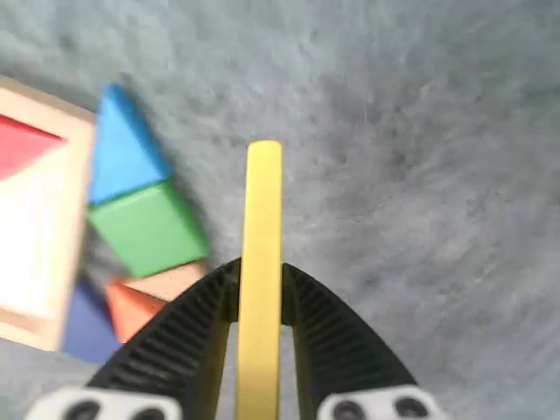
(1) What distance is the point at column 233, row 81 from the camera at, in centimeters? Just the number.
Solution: 13.5
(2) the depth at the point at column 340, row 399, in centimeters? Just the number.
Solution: 7.4
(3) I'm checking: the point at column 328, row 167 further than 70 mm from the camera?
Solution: Yes
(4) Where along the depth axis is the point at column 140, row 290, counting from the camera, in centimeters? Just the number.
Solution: 17.8
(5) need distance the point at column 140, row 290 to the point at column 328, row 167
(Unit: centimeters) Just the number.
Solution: 10.0
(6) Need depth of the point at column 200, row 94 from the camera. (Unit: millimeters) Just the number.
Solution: 137
